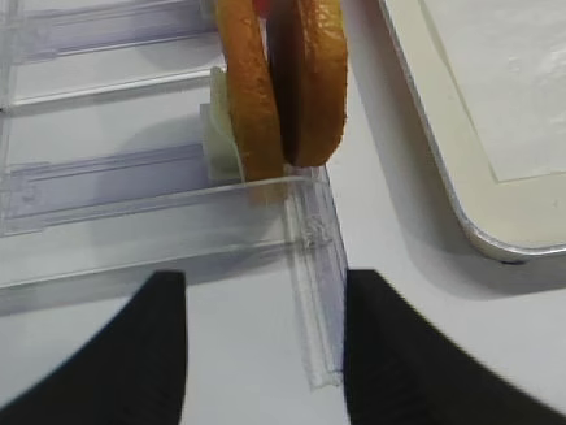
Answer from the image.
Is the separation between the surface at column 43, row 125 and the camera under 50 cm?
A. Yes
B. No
A. Yes
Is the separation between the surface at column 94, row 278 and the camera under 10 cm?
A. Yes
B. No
B. No
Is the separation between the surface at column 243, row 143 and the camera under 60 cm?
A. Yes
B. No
A. Yes
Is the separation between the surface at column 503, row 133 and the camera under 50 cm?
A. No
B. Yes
B. Yes
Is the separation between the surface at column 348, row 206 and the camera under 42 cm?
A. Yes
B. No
A. Yes
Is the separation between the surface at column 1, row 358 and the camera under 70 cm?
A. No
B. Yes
B. Yes
